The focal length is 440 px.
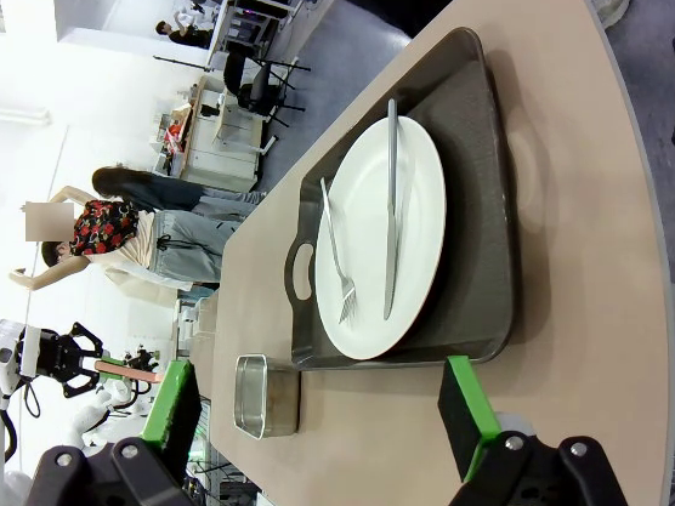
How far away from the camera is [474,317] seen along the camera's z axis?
33.1cm

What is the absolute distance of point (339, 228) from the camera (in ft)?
1.78

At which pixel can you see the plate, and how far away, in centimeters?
[417, 174], 40.5 centimeters

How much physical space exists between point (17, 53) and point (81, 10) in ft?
2.92

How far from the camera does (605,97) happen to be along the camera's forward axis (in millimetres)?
243

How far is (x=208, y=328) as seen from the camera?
2.19 metres

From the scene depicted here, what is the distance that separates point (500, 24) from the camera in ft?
1.12

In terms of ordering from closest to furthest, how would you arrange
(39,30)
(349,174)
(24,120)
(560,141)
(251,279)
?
(560,141) < (349,174) < (251,279) < (39,30) < (24,120)

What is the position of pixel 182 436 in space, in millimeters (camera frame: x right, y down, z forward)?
(-44, 53, 113)

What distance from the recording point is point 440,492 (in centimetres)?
32.5

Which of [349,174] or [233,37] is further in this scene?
[233,37]

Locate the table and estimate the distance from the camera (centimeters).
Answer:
(569,174), 26.9 centimeters

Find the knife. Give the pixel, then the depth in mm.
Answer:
(391, 211), 426 mm

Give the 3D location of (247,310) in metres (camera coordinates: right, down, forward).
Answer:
(-0.200, 0.126, 0.954)

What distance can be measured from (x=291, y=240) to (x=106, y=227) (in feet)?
4.49

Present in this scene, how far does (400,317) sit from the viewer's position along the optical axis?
0.40 meters

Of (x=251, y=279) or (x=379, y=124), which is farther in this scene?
(x=251, y=279)

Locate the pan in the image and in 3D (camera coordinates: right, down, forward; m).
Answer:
(266, 394), at (-0.098, 0.197, 0.582)

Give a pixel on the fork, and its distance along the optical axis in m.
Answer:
(336, 259), 0.523 m

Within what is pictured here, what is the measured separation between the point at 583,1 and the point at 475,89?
131 millimetres

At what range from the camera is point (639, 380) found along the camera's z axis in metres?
0.20

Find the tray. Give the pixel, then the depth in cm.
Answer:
[478, 199], 34.5 cm

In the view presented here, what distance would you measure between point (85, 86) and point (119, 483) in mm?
5396
